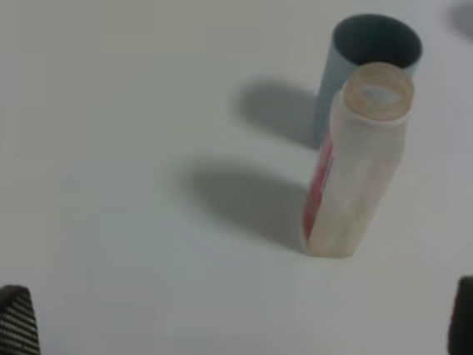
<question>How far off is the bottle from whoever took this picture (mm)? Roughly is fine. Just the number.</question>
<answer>312</answer>
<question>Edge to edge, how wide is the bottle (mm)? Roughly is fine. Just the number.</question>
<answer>48</answer>
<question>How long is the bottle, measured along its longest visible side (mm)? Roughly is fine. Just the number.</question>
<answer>146</answer>
